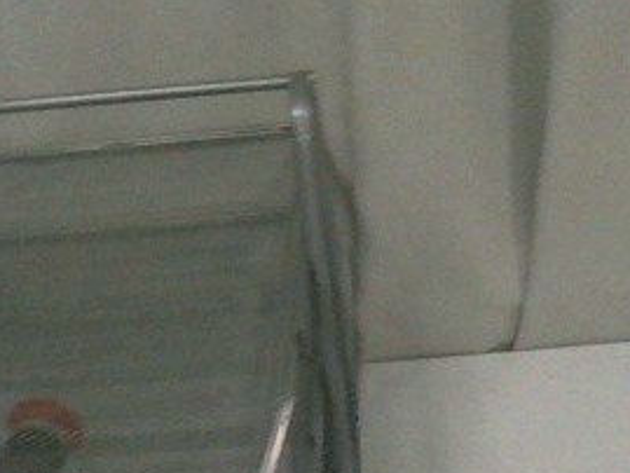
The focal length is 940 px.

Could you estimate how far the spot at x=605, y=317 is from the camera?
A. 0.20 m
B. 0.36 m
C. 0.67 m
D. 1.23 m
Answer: C
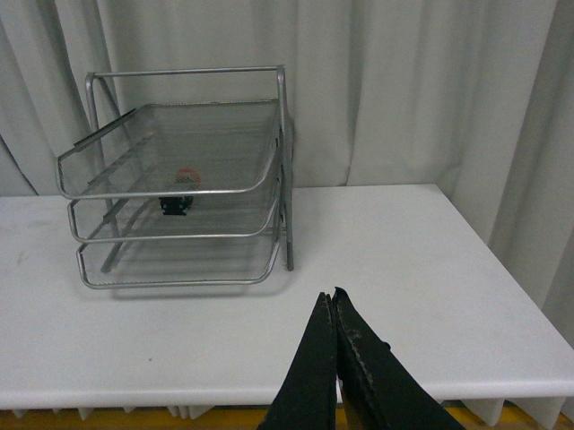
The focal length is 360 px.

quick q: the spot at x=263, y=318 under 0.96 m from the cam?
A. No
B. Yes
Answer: B
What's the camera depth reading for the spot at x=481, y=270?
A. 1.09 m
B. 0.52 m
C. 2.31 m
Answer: B
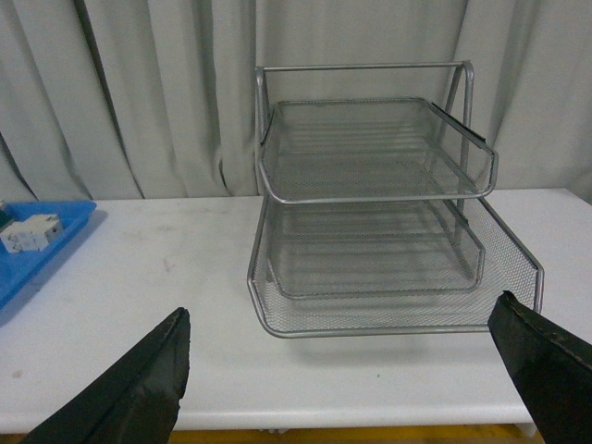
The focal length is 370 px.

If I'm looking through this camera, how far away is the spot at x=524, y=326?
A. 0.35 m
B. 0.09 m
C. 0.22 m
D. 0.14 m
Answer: B
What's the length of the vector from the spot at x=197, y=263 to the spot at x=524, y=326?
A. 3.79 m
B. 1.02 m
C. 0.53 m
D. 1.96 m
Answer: C
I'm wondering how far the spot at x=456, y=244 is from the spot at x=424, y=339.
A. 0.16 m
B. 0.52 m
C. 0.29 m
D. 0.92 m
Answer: A
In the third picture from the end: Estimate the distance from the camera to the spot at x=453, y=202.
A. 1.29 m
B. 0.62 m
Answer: B
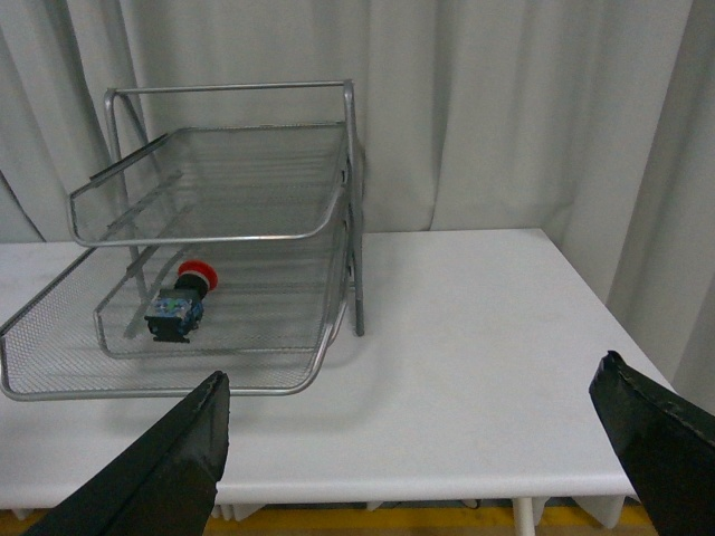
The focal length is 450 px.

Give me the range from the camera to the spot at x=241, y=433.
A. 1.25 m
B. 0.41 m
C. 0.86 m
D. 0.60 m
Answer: B
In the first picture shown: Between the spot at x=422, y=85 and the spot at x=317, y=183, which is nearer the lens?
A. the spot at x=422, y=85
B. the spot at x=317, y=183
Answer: B
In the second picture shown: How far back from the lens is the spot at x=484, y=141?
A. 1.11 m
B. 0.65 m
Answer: B
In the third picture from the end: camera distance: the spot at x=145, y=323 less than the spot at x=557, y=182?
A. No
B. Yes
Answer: B
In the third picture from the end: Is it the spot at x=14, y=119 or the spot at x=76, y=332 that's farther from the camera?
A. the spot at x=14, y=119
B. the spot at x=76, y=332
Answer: A
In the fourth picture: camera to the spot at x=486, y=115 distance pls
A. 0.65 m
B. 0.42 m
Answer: A
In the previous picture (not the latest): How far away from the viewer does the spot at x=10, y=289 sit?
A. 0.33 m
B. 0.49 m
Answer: B
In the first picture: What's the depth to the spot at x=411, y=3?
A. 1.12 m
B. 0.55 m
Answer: B
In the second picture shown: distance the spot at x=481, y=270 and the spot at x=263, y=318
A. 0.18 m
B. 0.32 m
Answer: B
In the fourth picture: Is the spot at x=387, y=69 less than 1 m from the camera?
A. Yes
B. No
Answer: A
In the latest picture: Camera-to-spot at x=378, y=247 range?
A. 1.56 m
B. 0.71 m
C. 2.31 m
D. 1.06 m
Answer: B
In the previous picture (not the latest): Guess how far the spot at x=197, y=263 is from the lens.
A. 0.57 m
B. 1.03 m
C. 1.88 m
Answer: A
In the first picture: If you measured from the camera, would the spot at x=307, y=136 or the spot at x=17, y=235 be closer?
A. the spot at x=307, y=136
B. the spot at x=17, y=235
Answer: A
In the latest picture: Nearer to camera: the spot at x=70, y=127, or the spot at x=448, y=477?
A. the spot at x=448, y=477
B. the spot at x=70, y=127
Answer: A
